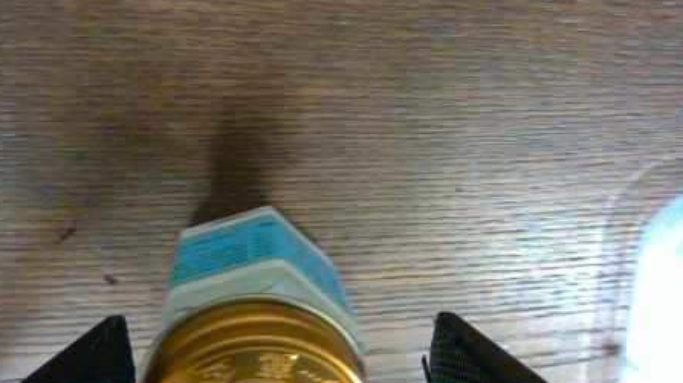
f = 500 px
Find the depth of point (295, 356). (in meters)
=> 0.078 meters
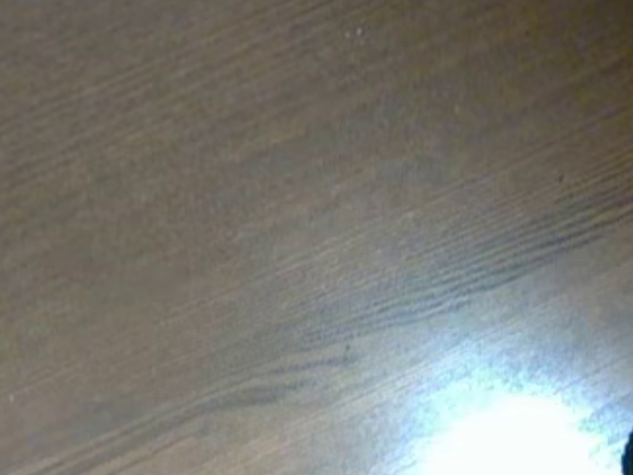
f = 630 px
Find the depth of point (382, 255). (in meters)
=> 0.373 meters
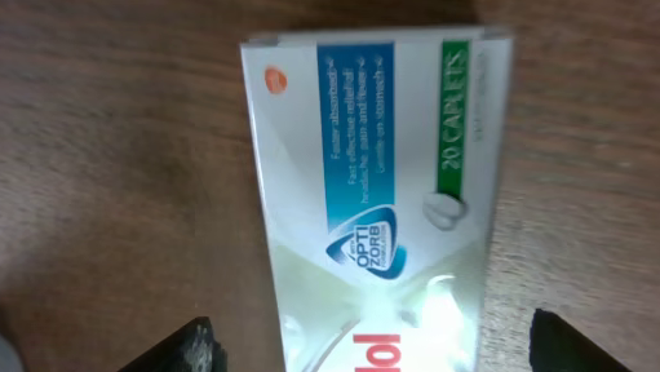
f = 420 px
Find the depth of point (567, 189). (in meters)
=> 0.110 meters
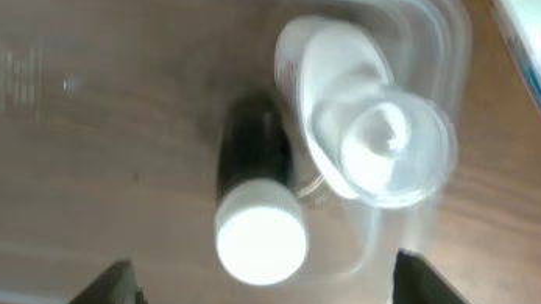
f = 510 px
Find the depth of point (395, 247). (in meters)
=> 0.301 meters
